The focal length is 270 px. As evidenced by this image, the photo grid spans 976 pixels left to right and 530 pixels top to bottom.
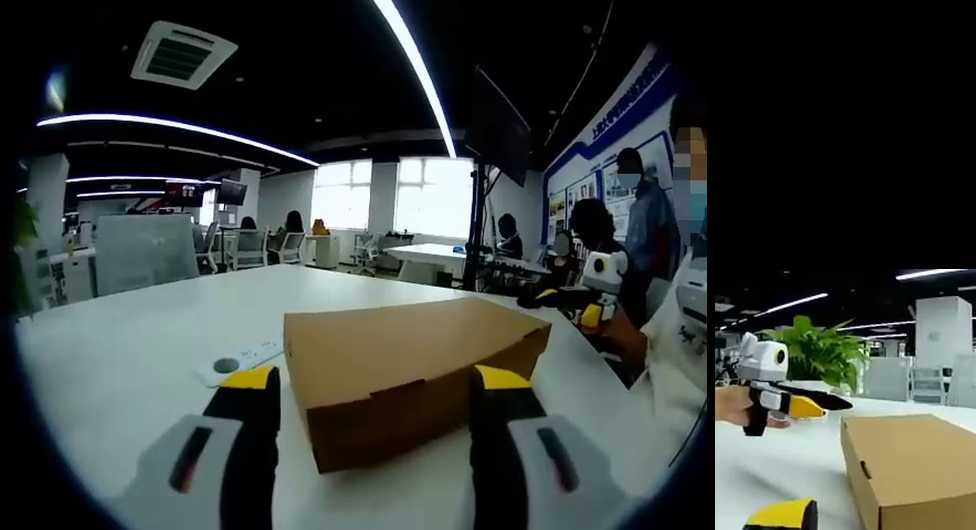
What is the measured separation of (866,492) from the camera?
0.209 m

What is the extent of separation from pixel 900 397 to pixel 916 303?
3841 mm

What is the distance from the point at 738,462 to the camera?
486mm

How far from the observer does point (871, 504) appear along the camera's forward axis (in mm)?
187

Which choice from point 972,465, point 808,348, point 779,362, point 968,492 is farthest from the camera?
point 808,348

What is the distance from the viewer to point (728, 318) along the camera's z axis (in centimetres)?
562.5

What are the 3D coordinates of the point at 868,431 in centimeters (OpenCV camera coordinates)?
(2.9, 4.1, 34.3)

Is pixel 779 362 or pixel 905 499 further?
pixel 779 362

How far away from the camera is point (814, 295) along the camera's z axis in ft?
16.846

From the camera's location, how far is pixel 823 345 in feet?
2.723

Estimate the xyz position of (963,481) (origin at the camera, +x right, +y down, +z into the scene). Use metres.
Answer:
(0.083, 0.061, 0.177)

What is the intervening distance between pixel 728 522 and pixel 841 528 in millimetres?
137

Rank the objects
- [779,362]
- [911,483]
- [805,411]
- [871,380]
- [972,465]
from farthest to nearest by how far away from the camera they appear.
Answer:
1. [871,380]
2. [779,362]
3. [805,411]
4. [972,465]
5. [911,483]

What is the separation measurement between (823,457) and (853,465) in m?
0.241

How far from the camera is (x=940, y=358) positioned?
16.172ft

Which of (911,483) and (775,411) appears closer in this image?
(911,483)

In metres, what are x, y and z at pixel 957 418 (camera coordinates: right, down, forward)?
(0.371, 0.068, 0.851)

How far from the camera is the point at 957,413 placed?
93.2cm

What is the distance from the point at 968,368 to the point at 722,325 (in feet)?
19.412

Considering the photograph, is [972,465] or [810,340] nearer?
[972,465]

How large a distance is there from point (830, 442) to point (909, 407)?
1.864 feet

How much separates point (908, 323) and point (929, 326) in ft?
1.373

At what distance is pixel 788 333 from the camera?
2.701ft
